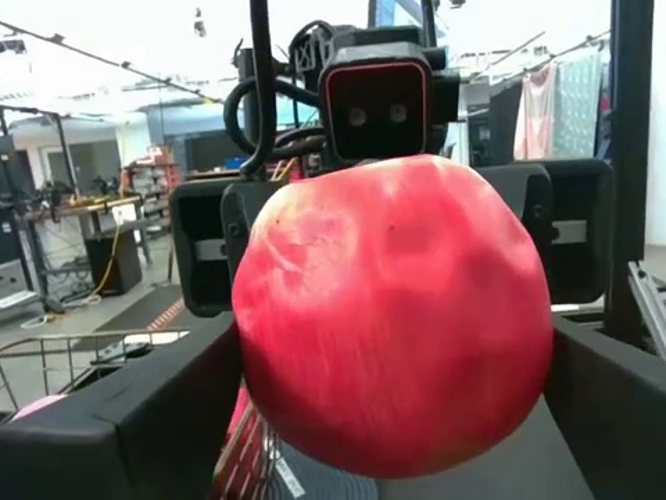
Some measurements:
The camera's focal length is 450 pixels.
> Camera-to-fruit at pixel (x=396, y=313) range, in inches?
3.3
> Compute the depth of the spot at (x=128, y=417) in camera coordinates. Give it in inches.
2.4
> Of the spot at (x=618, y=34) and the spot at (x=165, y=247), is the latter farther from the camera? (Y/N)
Y
